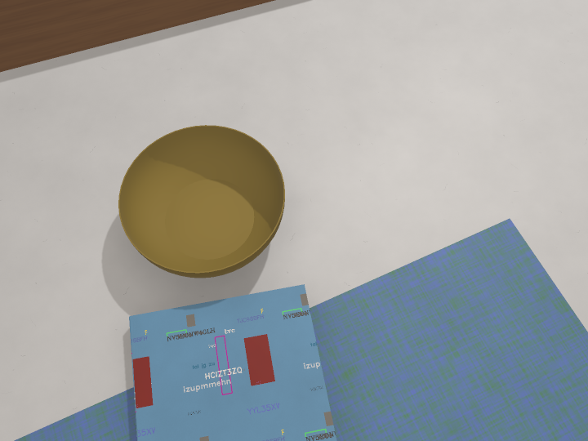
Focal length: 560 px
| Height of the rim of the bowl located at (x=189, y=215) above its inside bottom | 5.0 centimetres |
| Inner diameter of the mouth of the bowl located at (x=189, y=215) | 14.9 centimetres |
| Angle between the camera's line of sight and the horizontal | 65 deg |
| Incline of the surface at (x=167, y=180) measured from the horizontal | 41 deg |
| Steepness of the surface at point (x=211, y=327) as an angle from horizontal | 0 deg |
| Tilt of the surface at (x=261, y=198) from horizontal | 38 deg |
